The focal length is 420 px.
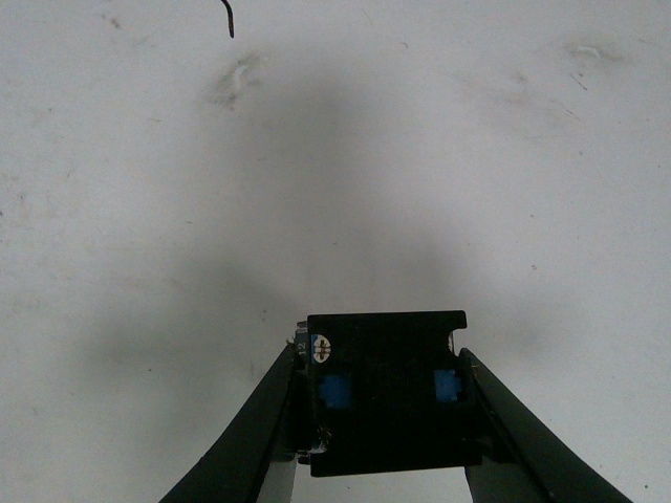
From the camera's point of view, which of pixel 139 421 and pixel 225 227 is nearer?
pixel 139 421

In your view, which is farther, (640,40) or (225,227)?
(640,40)

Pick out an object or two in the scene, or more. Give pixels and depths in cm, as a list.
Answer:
- block [382, 392]: 8.0 cm

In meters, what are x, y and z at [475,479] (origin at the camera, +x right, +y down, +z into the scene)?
(0.028, 0.045, 0.084)

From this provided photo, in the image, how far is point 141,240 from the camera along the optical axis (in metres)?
0.165

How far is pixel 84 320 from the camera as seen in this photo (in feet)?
0.508

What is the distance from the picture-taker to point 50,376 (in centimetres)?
14.9

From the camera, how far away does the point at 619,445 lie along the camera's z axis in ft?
0.516

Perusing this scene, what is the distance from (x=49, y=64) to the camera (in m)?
0.184

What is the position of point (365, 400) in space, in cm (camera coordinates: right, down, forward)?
(0.6, 2.7, 8.0)

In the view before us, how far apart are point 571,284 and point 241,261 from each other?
0.447ft

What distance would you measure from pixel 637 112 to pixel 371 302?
16.4 centimetres

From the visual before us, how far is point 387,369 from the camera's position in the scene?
3.20 inches

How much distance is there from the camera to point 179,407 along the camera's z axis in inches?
5.85

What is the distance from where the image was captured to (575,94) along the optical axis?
201mm

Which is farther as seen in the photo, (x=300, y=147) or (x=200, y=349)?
(x=300, y=147)

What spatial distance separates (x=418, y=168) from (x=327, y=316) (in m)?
0.117

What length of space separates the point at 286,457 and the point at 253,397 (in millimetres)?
12
